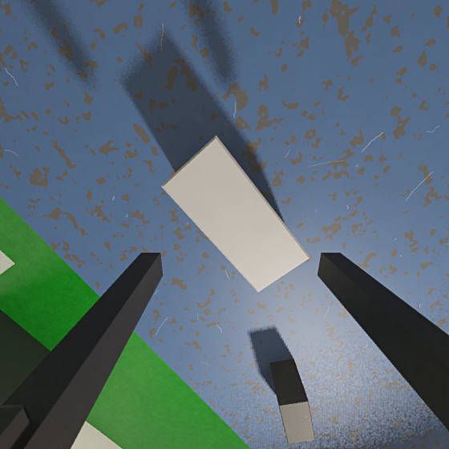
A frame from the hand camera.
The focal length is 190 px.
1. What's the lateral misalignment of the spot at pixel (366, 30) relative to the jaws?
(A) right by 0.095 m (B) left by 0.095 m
A
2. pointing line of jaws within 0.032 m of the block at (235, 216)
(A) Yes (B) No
A
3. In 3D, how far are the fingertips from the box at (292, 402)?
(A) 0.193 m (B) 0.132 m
A
